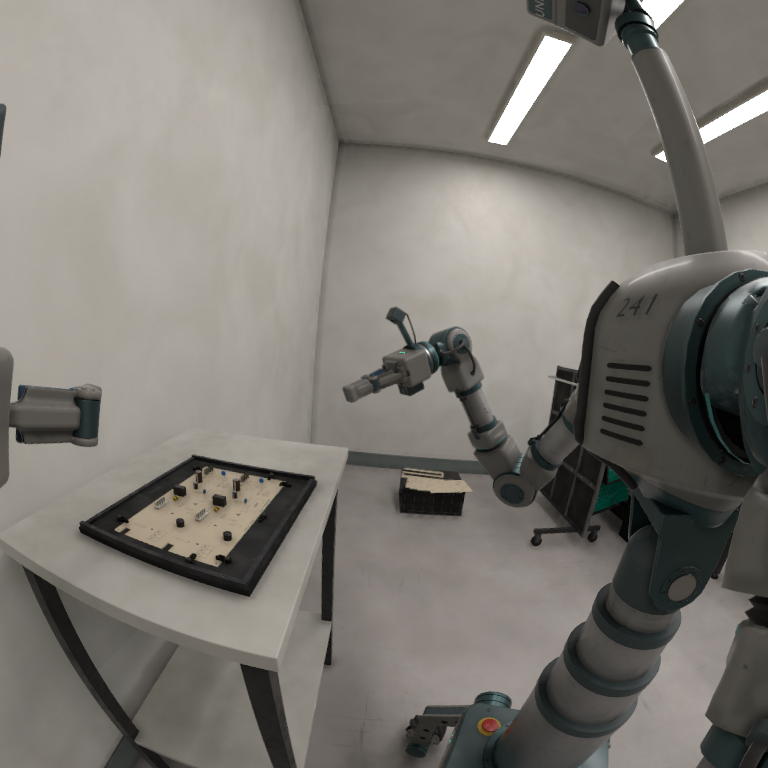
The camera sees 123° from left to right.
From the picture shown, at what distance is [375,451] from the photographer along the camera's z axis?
9.461ft

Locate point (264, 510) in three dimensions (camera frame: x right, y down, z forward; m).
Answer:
(-0.183, 0.194, 0.504)

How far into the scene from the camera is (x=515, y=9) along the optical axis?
902 millimetres

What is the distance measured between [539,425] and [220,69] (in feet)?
10.13

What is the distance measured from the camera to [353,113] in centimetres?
205.9

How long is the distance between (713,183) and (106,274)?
3.072ft

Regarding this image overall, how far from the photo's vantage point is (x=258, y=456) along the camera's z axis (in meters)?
0.75

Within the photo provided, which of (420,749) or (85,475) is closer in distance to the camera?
(85,475)

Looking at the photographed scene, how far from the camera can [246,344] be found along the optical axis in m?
1.36

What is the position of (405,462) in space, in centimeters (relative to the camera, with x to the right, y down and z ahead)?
(17.6, 64.3, 288.3)

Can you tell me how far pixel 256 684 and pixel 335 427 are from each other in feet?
8.51

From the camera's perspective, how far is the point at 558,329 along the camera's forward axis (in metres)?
2.72

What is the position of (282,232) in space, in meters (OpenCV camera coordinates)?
(-0.498, -0.743, 1.600)

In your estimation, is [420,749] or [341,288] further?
[341,288]

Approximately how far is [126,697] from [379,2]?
8.771ft

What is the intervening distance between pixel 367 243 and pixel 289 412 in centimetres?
144.5

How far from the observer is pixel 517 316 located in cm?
271.5

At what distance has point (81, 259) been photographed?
45.5 centimetres

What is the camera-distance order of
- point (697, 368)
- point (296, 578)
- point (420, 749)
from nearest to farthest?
1. point (697, 368)
2. point (296, 578)
3. point (420, 749)

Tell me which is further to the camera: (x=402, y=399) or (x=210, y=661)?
(x=402, y=399)

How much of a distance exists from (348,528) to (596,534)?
1492 millimetres

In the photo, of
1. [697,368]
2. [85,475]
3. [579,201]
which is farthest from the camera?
[579,201]

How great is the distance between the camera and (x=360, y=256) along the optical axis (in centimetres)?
266.8
